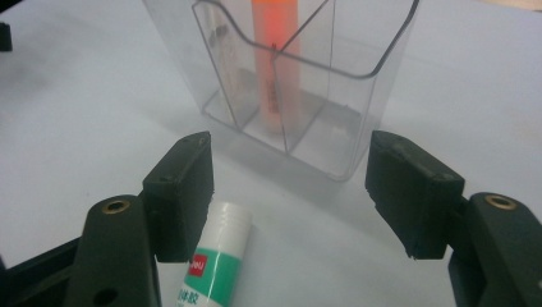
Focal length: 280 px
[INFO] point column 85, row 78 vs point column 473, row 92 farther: point column 85, row 78
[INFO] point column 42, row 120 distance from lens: 236 millimetres
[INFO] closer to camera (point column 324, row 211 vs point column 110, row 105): point column 324, row 211
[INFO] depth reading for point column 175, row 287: 154 millimetres
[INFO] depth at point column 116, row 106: 234 millimetres
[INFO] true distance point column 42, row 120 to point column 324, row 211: 246 millimetres
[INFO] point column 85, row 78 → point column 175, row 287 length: 218 millimetres
